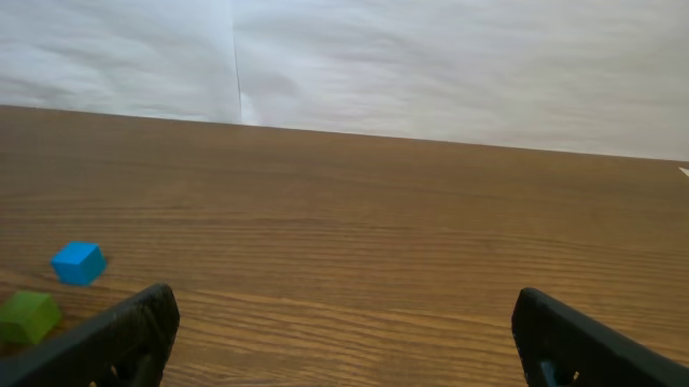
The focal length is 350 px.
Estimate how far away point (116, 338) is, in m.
0.075
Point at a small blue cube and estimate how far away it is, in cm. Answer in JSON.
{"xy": [78, 262], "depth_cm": 30.5}
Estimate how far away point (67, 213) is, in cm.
40.1
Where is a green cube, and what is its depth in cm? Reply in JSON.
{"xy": [29, 312], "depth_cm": 25.6}
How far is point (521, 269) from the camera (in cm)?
36.0
